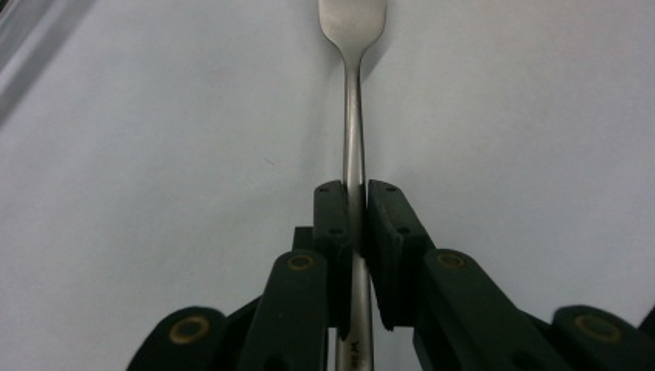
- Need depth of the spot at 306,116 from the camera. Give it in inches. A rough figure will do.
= 5
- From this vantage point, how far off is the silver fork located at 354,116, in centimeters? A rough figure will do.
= 9
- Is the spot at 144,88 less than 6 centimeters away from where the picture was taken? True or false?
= false
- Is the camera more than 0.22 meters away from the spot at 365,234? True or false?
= false
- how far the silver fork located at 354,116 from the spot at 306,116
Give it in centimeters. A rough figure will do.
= 4
